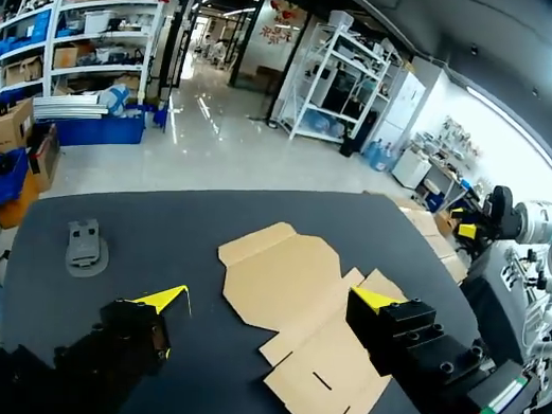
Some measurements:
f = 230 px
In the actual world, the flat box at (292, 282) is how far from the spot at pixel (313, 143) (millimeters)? 3162 millimeters.
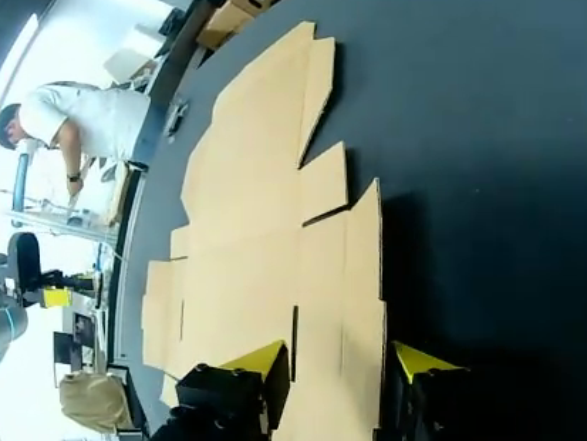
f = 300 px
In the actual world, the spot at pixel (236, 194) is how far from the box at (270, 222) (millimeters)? 66 millimeters.
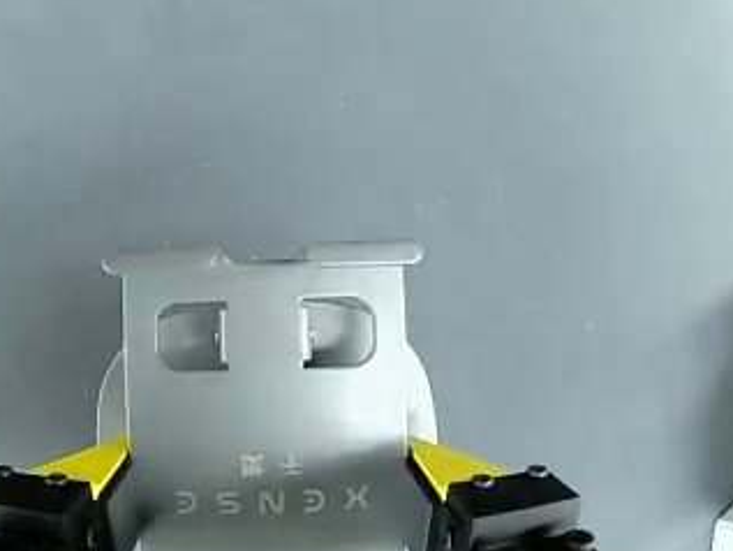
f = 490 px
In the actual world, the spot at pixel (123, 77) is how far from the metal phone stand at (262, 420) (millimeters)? 173 millimeters.
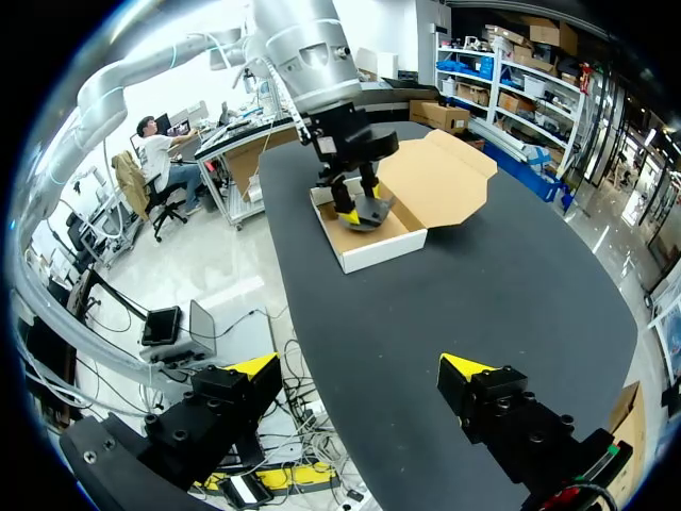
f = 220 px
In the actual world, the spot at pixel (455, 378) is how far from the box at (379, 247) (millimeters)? 258 millimeters.
